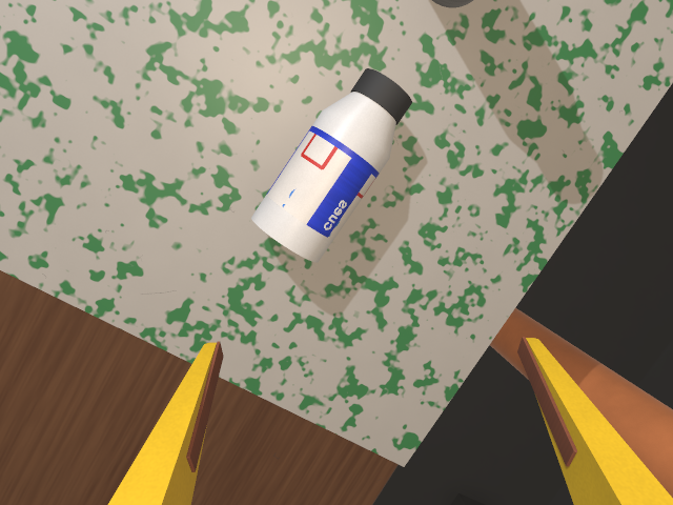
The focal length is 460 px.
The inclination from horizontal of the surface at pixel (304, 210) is 8°.
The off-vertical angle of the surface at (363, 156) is 73°.
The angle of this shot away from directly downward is 15°.
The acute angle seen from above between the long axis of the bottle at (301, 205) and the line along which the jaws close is 54°.
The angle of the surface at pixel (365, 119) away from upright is 64°.
